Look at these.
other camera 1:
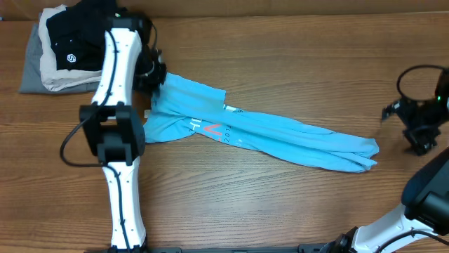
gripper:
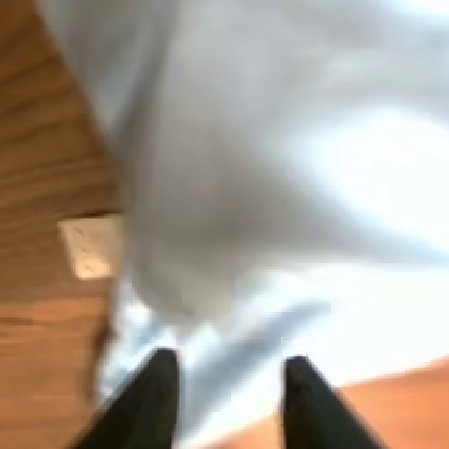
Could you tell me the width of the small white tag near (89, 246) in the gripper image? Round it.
That'd be about 0.02 meters.
